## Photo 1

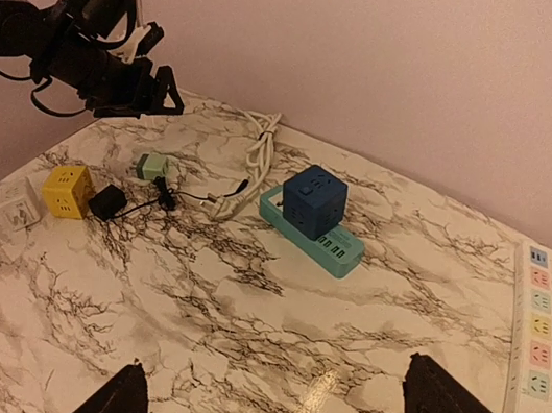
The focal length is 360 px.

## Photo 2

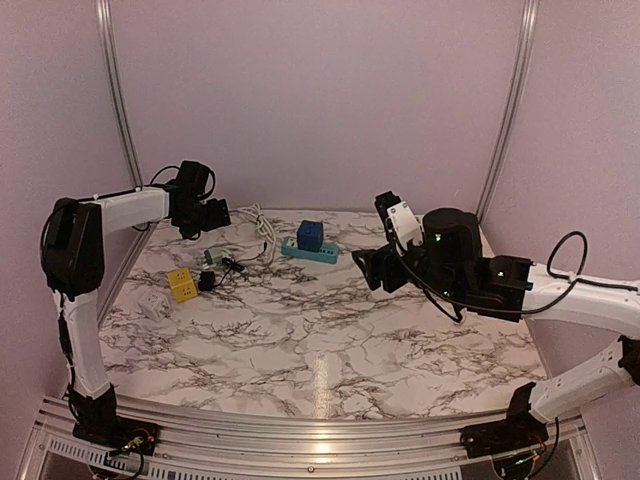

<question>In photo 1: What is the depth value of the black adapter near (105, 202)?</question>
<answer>~48.5 cm.</answer>
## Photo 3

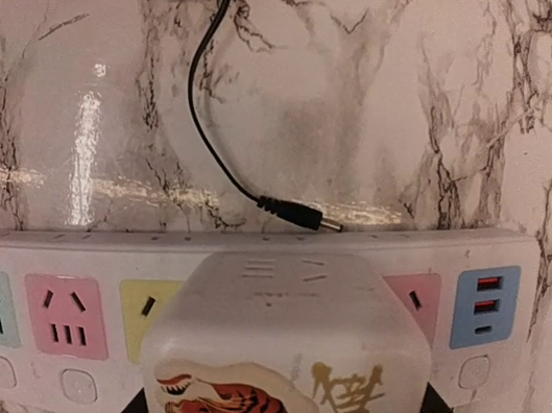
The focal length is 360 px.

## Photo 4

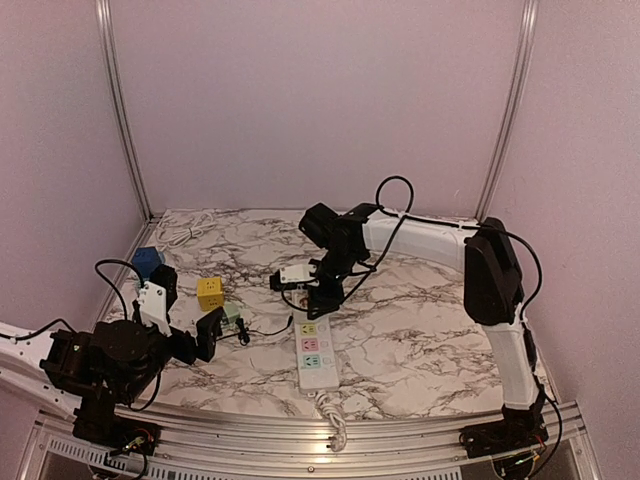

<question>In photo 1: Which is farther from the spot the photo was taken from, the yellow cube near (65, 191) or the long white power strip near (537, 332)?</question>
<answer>The yellow cube.</answer>
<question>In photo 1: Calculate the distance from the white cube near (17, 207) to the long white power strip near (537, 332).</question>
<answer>~73.3 cm.</answer>
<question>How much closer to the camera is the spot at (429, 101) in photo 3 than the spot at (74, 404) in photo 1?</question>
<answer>16.7 cm.</answer>
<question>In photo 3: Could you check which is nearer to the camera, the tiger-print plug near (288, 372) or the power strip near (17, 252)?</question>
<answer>The tiger-print plug.</answer>
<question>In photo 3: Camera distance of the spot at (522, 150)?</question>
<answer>~13.7 cm.</answer>
